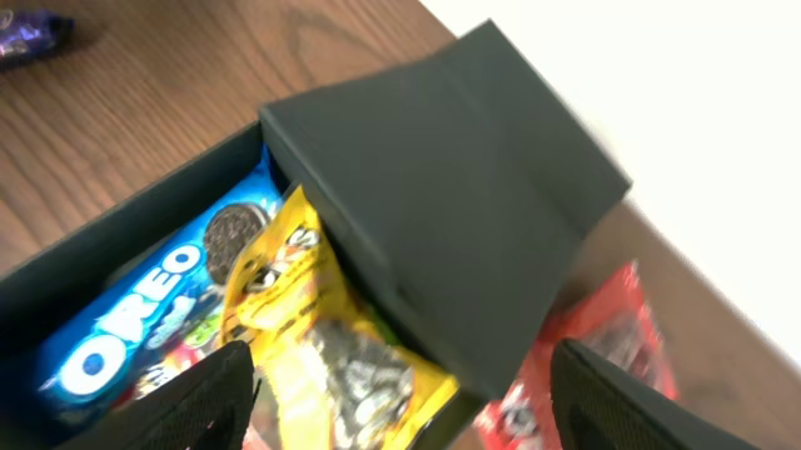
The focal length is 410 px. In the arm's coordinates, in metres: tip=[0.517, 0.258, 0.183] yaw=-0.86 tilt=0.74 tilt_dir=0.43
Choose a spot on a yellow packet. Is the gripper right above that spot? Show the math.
Yellow packet: at (359, 393)
Spot straight below the gripper: (337, 352)
Error right in the image ≈ 0.012 m
Error up in the image ≈ -0.021 m
Image right, in the arm's axes = (cos(yaw), sin(yaw)) = (cos(-0.86), sin(-0.86)) = (0.652, -0.758)
Image up, in the arm's axes = (-sin(yaw), cos(yaw)) = (0.758, 0.652)
Move = error right × image right + error up × image up = 0.012 × (0.652, -0.758) + (-0.021) × (0.758, 0.652) = (-0.008, -0.023) m
Target = tip + move = (0.517, 0.258) + (-0.008, -0.023) = (0.509, 0.235) m
Length of the move = √((-0.008)² + (-0.023)²) = 0.024 m
Lined up (within 0.02 m)? 0.024 ≥ 0.02, so no
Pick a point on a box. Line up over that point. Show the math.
Box: at (454, 174)
Spot straight below the gripper: (337, 352)
Error right in the image ≈ 0.080 m
Error up in the image ≈ 0.121 m
Image right, in the arm's axes = (cos(yaw), sin(yaw)) = (cos(-0.86), sin(-0.86)) = (0.652, -0.758)
Image up, in the arm's axes = (-sin(yaw), cos(yaw)) = (0.758, 0.652)
Move = error right × image right + error up × image up = 0.080 × (0.652, -0.758) + 0.121 × (0.758, 0.652) = (0.144, 0.018) m
Target = tip + move = (0.517, 0.258) + (0.144, 0.018) = (0.661, 0.276) m
Length of the move = √(0.144² + 0.018²) = 0.145 m
Lined up to begin with (within 0.02 m)? 0.145 ≥ 0.02, so no
